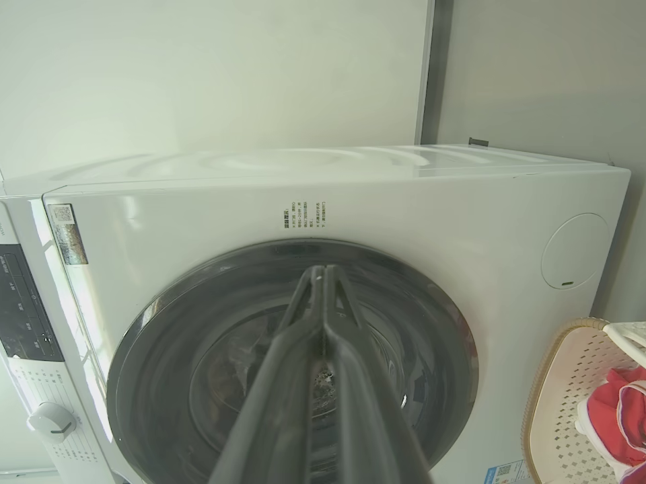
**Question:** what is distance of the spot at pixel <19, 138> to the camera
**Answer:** Approximately 86.2 cm.

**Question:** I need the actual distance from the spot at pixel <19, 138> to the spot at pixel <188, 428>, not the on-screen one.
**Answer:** Approximately 87.2 cm.

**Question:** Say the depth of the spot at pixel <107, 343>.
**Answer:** Approximately 40.9 cm.

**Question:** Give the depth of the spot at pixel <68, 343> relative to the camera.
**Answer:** Approximately 44.0 cm.

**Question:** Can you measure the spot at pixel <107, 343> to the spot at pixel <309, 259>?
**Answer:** Approximately 27.4 cm.

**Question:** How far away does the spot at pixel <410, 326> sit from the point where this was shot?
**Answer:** Approximately 42.6 cm.

